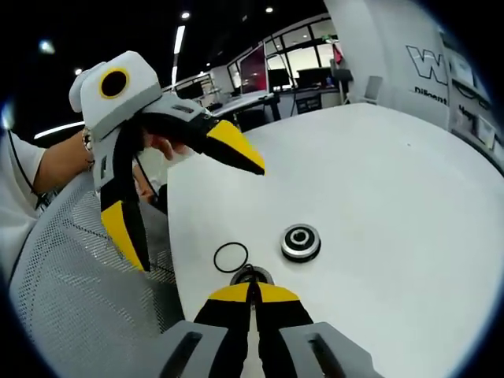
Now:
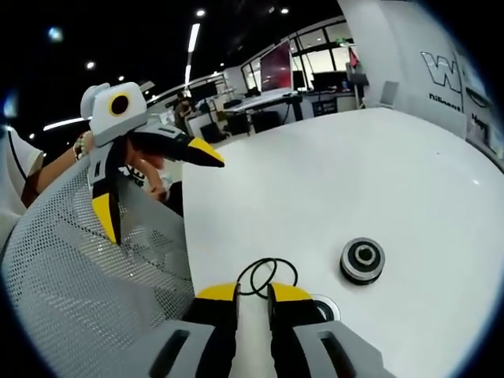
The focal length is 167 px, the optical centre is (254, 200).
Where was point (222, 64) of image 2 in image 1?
[208, 64]
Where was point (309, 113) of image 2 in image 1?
[292, 110]
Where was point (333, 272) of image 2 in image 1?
[277, 253]
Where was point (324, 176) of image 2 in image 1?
[284, 173]
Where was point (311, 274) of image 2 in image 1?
[259, 254]
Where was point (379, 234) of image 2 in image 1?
[324, 222]
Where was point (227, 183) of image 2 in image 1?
[204, 184]
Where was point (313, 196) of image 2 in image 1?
[271, 192]
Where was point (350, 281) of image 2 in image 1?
[289, 260]
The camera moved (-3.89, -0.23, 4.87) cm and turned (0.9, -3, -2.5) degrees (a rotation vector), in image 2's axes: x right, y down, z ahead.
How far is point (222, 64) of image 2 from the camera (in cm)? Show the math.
Same point in image 1: (208, 64)
Lens distortion: too large to triangulate
Estimated depth ≈ 375.7 cm
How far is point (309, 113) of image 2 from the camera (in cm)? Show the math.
Same point in image 1: (292, 110)
Lens distortion: too large to triangulate
Estimated depth ≈ 169.3 cm
